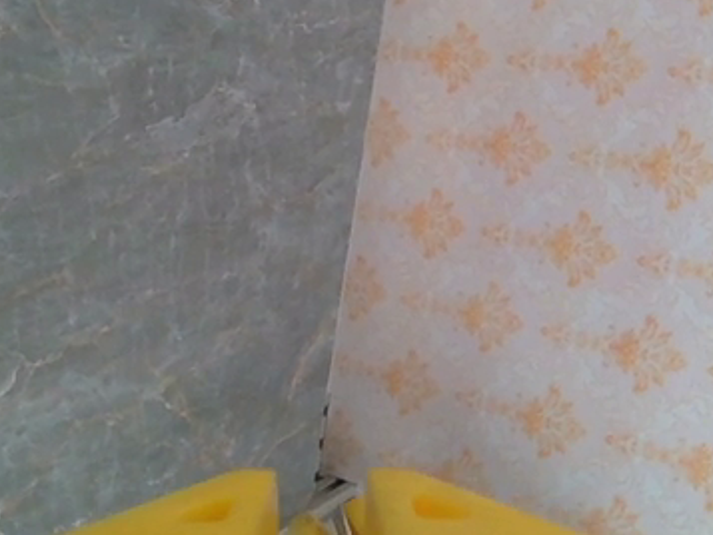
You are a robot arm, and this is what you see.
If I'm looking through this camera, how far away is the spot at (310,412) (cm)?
62.5 centimeters
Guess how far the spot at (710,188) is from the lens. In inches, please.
23.1 inches
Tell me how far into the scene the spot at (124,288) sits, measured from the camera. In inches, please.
16.0 inches
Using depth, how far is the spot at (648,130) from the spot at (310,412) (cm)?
33.8 centimeters
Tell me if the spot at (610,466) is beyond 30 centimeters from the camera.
yes
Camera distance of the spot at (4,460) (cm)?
36.0 centimeters
